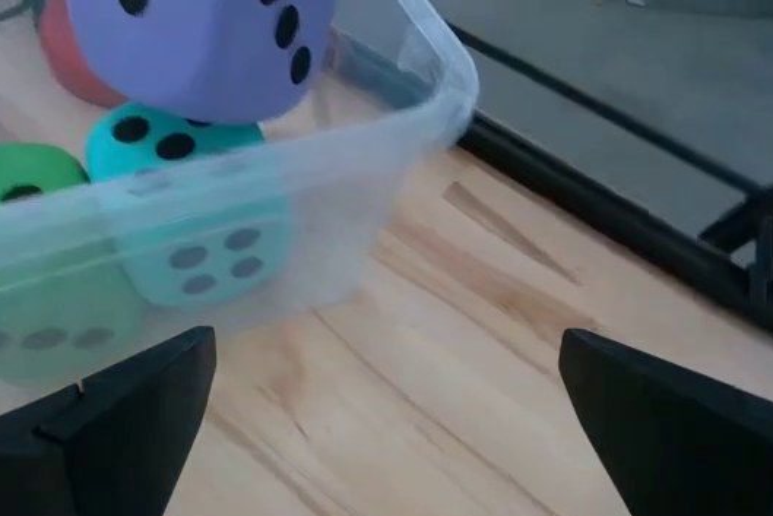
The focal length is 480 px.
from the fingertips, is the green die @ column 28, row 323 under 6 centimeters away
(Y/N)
N.
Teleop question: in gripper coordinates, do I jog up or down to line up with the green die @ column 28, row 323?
down
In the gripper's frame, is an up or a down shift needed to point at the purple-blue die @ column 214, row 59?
up
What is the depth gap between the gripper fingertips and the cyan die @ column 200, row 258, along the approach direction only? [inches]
2.5
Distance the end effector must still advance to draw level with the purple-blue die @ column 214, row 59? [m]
0.087
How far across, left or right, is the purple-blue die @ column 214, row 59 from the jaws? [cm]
left by 5.7
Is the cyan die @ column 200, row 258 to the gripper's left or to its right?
left
